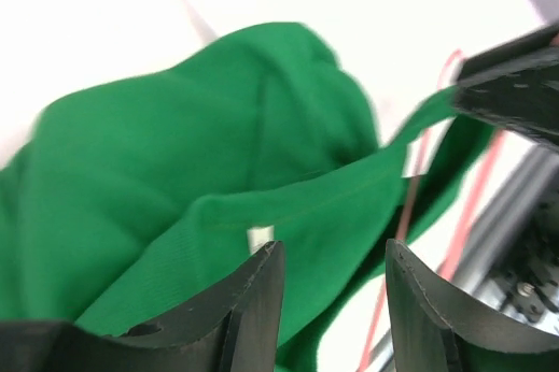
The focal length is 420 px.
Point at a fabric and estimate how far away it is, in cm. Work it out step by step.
Position in the image: (139, 185)
Edge pixels: (37, 125), (375, 274)
Size in pixels = sqrt((375 - 37)^2 + (274 - 125)^2) = 369 px
Real size: about 20.5 cm
Depth = focal length * real size / size in pixels = 420 * 20.5 / 369 = 23.3 cm
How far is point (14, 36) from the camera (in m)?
0.24
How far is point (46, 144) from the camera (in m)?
0.19
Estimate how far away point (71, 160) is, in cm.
19.1
